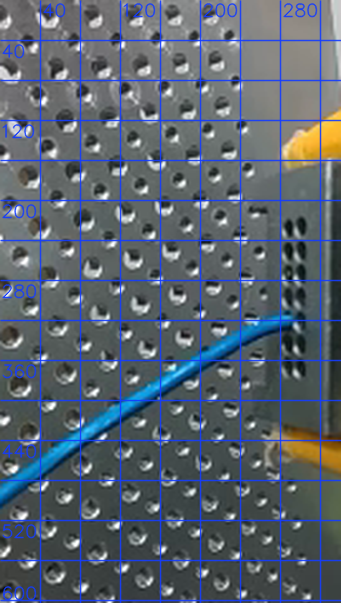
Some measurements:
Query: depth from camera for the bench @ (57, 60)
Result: 11.7 inches
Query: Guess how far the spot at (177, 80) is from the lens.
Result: 12.9 inches
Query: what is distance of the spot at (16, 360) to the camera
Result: 11.6 inches
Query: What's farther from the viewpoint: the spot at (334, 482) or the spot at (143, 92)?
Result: the spot at (334, 482)
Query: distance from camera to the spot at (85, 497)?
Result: 12.4 inches
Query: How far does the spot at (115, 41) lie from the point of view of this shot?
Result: 12.4 inches
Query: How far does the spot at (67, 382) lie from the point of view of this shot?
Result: 12.1 inches
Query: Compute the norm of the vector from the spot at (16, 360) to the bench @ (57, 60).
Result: 4.6 inches
